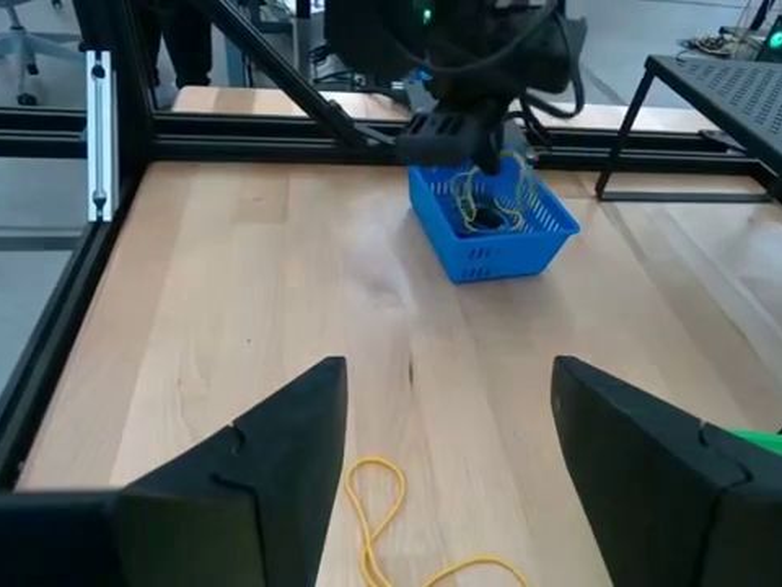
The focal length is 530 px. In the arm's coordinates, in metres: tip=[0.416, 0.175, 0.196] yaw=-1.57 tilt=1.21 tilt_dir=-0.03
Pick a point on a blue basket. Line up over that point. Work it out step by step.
Blue basket: pixel (483, 255)
Where the gripper would land: below the picture
Gap right in the picture ≈ 0.063 m
Gap up in the picture ≈ 0.270 m
Picture right, in the arm's axes = (cos(yaw), sin(yaw)) = (cos(-1.57), sin(-1.57)) = (0.001, -1.000)
Picture up, in the arm's axes = (-sin(yaw), cos(yaw)) = (1.000, 0.001)
Move = gap right × picture right + gap up × picture up = 0.063 × (0.001, -1.000) + 0.270 × (1.000, 0.001) = (0.270, -0.063) m
New position = tip + move = (0.416, 0.175) + (0.270, -0.063) = (0.686, 0.112) m
Length of the move = √(0.270² + (-0.063)²) = 0.277 m
Lined up before the move (within 0.02 m)? 0.277 ≥ 0.02, so no
